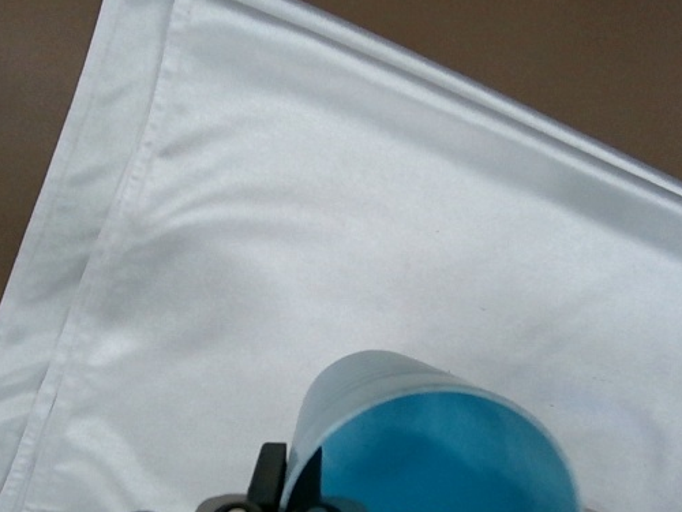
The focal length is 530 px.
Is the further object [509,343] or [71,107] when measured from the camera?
[509,343]

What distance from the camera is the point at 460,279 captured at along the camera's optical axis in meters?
0.348

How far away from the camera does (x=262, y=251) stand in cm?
33.7

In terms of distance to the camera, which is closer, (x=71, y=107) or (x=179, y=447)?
(x=71, y=107)

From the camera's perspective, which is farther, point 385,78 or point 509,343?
point 509,343

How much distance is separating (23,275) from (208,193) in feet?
0.423

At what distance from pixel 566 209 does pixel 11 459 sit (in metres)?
0.403

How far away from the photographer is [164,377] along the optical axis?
0.340 m

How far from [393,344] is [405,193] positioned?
0.099 m

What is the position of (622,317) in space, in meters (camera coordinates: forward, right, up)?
(0.360, 0.190, -0.042)

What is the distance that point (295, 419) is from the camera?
0.349 metres

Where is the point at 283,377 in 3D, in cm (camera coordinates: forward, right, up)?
(34.6, -3.9, -8.1)

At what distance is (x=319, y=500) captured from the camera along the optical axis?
0.406ft

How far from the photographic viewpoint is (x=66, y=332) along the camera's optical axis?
1.087 ft

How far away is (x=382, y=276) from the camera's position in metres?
0.344

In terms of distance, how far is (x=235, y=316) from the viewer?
33.9 cm

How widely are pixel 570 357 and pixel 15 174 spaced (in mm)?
379

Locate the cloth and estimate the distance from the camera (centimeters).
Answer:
[156,201], 32.8 centimeters
